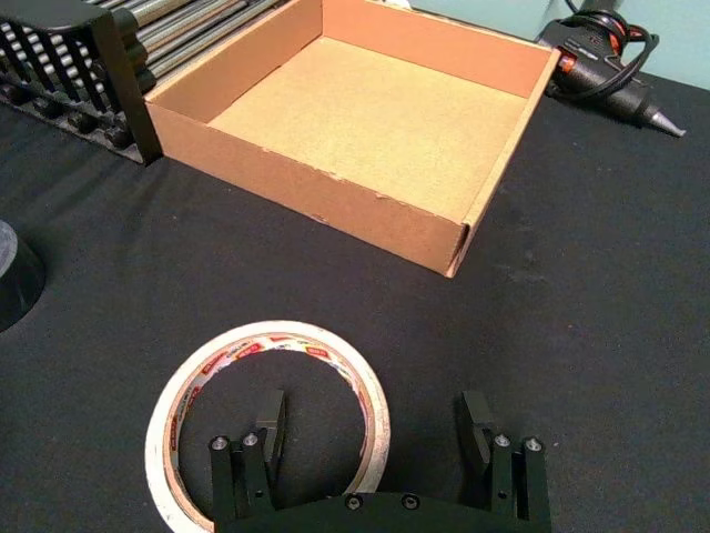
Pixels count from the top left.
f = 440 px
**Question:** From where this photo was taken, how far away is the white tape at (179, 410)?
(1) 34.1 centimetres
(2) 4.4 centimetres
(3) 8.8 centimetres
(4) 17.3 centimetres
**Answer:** (4) 17.3 centimetres

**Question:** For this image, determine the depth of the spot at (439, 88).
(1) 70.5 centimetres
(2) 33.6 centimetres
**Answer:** (2) 33.6 centimetres

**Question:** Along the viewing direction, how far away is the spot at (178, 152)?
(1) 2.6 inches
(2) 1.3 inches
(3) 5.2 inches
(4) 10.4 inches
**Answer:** (4) 10.4 inches

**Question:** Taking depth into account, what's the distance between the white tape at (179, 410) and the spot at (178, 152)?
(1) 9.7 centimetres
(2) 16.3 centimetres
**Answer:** (2) 16.3 centimetres

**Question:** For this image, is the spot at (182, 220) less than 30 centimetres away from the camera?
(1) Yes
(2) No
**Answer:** (1) Yes

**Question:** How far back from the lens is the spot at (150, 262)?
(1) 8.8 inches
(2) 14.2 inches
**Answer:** (1) 8.8 inches

